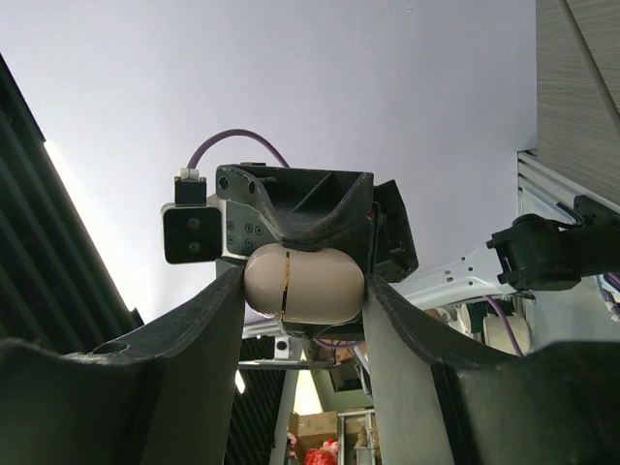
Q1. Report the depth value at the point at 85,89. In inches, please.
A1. 28.6 inches or so.

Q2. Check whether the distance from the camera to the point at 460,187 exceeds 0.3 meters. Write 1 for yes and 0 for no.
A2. 1

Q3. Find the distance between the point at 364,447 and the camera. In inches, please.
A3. Its depth is about 154.6 inches.

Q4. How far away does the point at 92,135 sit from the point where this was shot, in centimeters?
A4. That's 76.5 centimeters.

